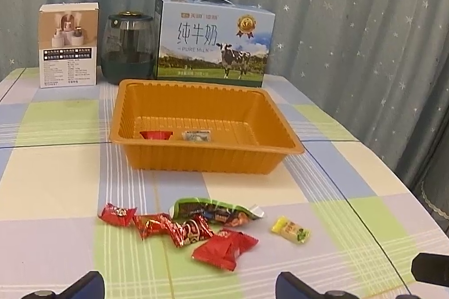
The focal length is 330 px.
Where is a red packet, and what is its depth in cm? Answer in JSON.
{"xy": [112, 215], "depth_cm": 37.2}
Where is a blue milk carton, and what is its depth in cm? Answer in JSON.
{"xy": [207, 38], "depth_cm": 70.3}
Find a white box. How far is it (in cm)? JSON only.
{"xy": [68, 28], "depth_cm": 61.1}
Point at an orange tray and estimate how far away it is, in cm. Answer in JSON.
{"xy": [252, 136], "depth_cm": 58.6}
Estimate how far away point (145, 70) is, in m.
0.719
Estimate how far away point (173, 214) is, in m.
0.391
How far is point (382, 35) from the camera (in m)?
1.000
